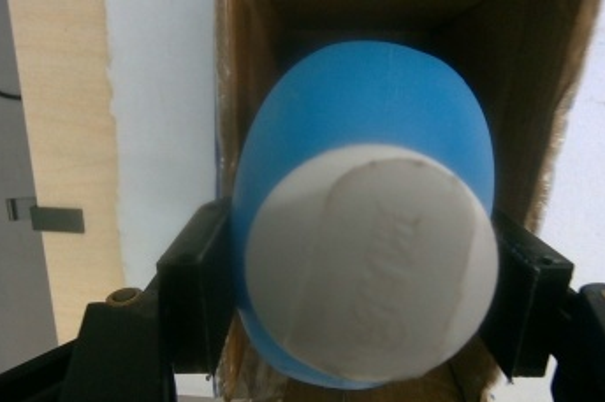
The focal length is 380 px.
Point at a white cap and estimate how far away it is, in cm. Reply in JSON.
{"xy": [371, 251], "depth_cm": 6.7}
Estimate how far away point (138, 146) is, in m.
0.283
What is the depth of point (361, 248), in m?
0.067
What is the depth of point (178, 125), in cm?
27.8
